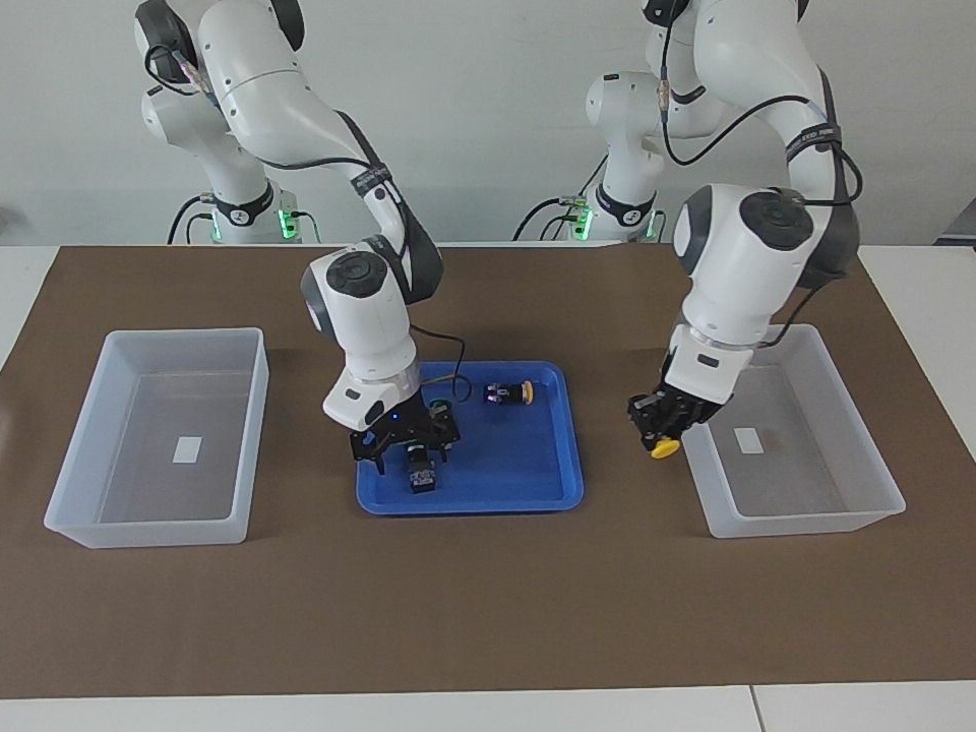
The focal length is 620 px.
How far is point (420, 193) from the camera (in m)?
1.931
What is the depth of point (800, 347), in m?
1.034
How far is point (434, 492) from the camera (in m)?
0.934
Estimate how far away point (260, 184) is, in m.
1.263
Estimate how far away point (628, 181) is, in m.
1.251
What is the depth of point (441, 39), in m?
1.542
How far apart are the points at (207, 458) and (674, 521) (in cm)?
71.0
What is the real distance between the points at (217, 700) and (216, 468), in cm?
32.1
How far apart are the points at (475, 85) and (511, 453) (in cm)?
111.0
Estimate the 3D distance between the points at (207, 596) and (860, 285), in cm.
127.8
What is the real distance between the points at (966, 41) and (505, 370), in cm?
160.1
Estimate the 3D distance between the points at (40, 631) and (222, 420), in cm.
36.2
